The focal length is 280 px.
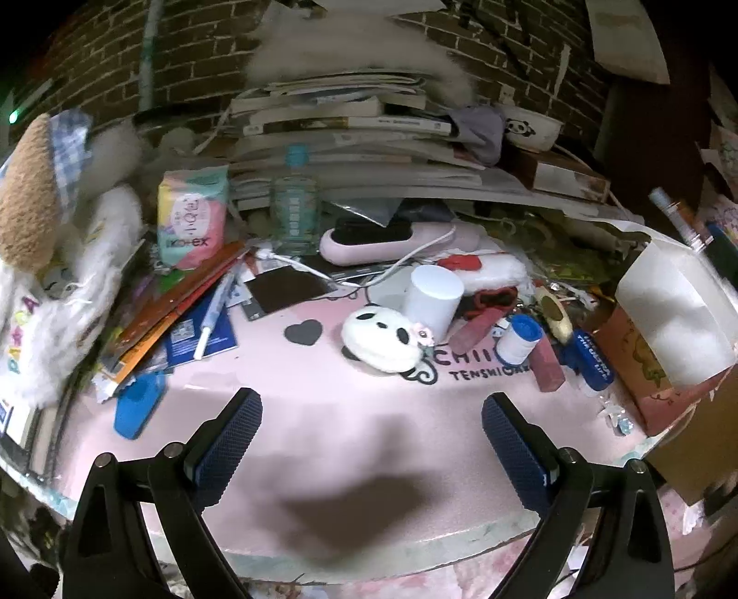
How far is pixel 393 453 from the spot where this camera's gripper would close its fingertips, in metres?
0.055

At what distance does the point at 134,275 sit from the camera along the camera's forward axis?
210 millimetres

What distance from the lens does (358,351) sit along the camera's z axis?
184mm

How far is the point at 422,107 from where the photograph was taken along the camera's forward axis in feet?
1.023

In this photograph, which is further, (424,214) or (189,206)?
(424,214)

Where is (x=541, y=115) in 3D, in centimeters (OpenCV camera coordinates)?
(23.8, -27.4, 26.5)

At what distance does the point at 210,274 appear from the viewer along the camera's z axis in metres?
0.219

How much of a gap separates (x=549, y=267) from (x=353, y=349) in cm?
31.7

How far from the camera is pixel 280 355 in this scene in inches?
7.62

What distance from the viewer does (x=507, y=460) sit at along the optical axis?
3.22 inches

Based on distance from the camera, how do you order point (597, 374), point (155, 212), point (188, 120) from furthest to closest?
point (188, 120) → point (155, 212) → point (597, 374)

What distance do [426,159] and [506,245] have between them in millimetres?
162

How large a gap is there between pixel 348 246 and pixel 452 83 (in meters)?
0.360

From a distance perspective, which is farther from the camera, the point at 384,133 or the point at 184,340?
the point at 384,133

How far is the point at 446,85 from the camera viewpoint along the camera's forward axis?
0.336 m

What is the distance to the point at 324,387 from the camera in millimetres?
181

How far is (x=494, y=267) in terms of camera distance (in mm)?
208

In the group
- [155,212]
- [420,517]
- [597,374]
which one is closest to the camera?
[420,517]

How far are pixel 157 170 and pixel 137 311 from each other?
23.2 cm

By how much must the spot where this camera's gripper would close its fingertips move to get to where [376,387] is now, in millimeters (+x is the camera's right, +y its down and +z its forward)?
(5, 14, 56)

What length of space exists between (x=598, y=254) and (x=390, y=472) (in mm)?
470

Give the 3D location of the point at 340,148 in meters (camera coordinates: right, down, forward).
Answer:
(-0.031, -0.182, 0.271)

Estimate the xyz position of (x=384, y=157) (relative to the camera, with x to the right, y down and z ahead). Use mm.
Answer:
(18, -178, 286)

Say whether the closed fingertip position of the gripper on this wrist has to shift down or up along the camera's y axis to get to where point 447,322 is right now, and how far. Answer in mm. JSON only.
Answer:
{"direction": "up", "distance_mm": 29}

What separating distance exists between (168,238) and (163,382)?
13.4 cm

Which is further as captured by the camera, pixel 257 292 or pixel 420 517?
pixel 257 292

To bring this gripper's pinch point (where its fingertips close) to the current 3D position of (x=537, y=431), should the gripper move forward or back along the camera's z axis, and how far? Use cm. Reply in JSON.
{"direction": "back", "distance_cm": 5.4}
